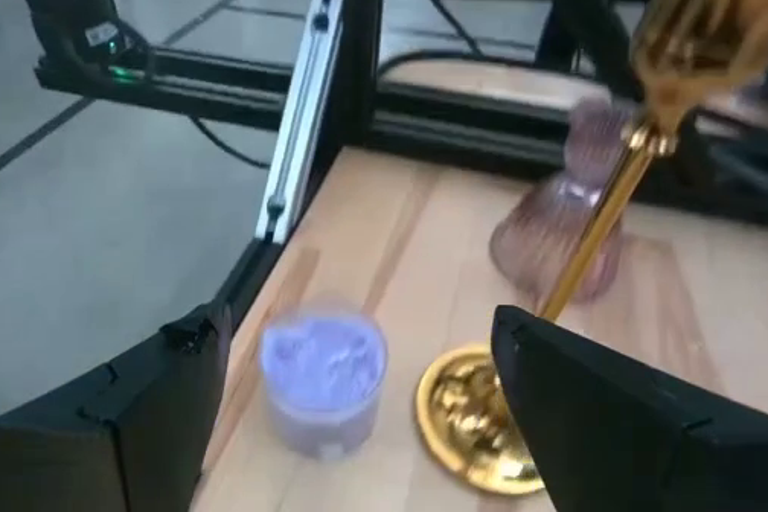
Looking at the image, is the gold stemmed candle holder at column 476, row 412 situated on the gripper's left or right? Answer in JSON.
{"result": "right"}

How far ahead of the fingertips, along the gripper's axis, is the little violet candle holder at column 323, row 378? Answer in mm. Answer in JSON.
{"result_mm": 71}

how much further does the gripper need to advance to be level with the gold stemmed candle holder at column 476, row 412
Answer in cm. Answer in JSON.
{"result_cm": 8}

